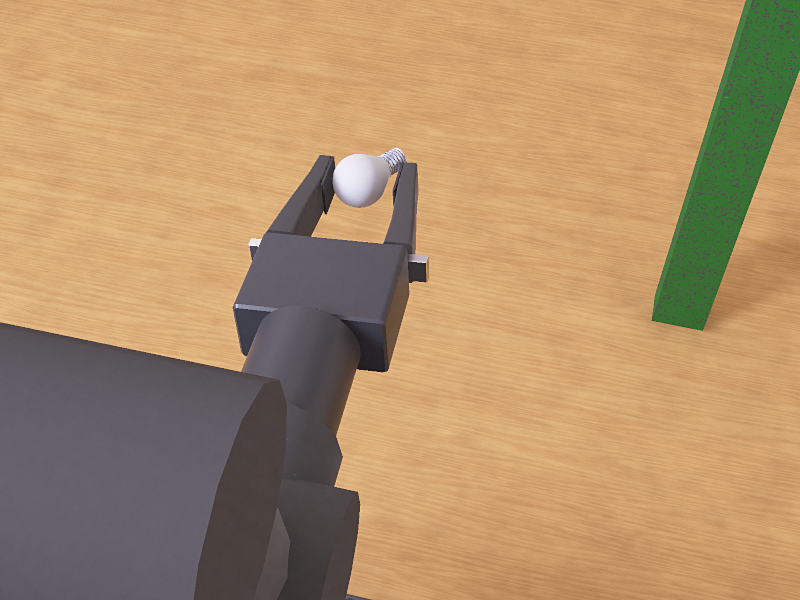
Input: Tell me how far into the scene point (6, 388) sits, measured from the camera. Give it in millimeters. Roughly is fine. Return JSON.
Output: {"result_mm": 308}
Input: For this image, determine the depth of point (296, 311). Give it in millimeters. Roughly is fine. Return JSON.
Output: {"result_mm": 592}
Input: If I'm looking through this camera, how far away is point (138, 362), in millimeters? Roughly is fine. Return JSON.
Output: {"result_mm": 323}
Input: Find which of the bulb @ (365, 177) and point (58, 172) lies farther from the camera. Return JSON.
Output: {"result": "point (58, 172)"}
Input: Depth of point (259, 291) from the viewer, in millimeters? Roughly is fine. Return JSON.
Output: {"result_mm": 615}
